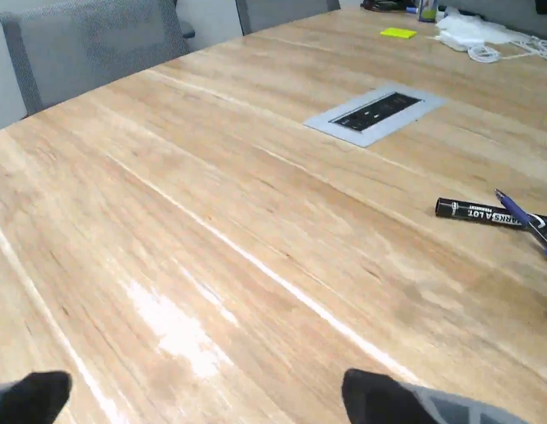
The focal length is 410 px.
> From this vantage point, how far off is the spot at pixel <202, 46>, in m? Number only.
2.40
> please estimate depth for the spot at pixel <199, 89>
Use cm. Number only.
83
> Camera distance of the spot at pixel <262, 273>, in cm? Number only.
41
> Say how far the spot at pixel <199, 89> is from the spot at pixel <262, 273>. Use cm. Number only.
54
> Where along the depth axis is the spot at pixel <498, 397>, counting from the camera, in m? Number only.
0.30
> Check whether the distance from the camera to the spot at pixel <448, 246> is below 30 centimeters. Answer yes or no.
no
